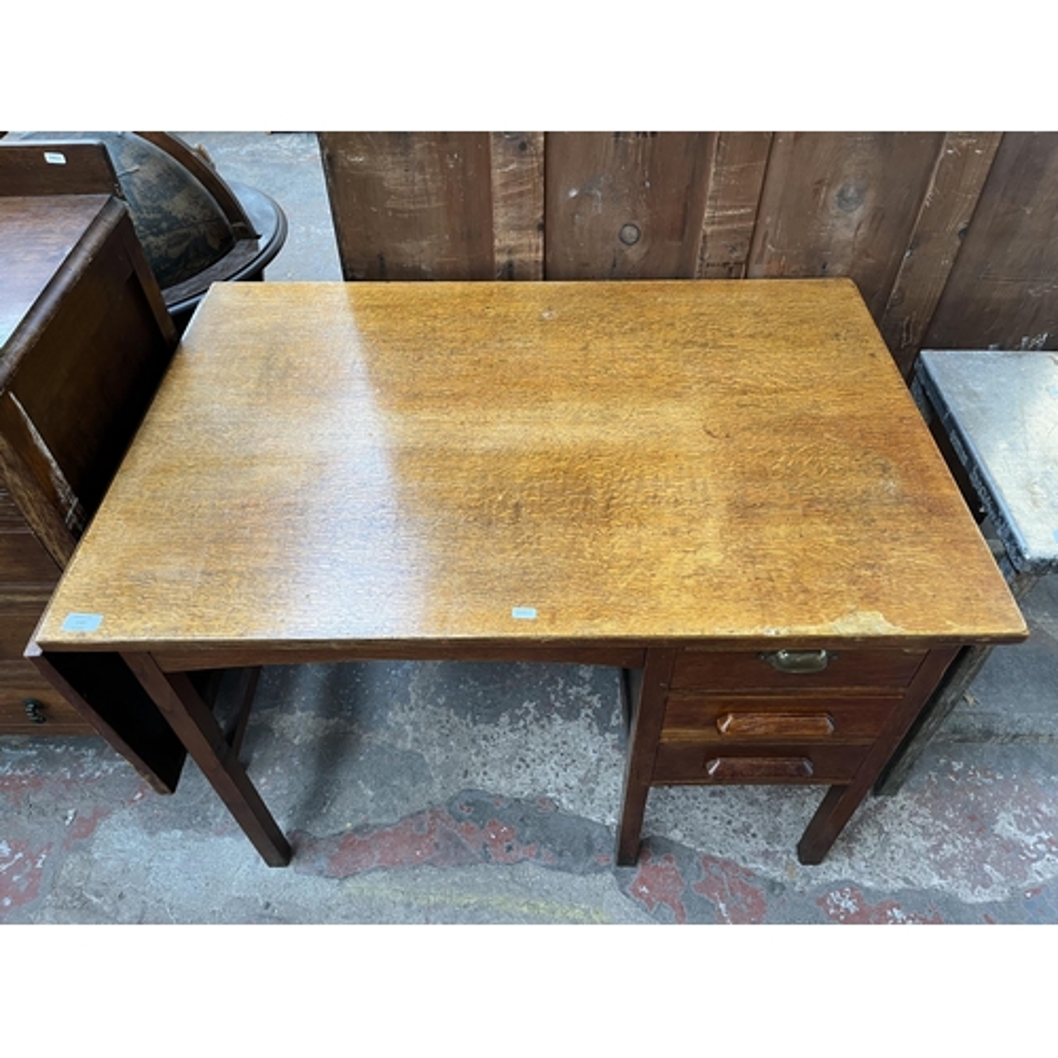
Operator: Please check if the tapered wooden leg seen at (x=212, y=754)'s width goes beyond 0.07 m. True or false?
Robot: False
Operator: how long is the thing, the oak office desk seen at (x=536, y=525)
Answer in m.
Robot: I make the oak office desk seen at (x=536, y=525) about 1.13 m.
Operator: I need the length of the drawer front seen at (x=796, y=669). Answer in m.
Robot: 0.30 m, roughly.
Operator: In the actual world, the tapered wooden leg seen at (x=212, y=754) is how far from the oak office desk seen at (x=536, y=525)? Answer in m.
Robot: roughly 0.56 m
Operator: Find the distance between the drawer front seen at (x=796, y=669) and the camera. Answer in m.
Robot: Looks like 1.25 m.
